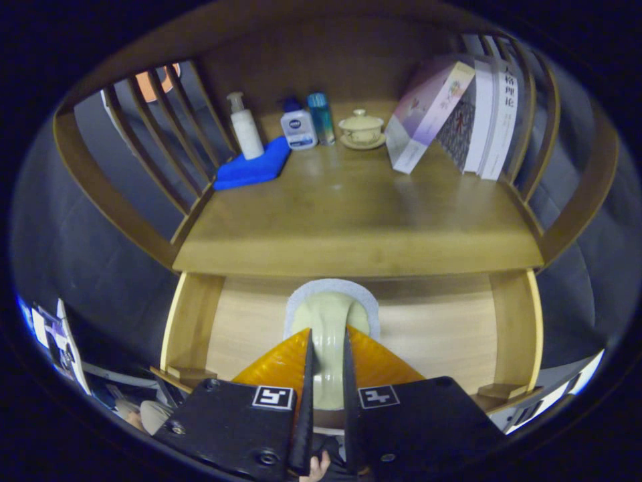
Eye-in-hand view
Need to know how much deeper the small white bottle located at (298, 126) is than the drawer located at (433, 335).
11.3 centimetres
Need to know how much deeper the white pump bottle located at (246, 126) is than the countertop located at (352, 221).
9.1 centimetres
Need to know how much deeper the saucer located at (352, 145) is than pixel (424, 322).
10.1 centimetres
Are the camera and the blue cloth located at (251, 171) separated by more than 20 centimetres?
yes
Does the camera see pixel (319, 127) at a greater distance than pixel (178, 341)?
yes
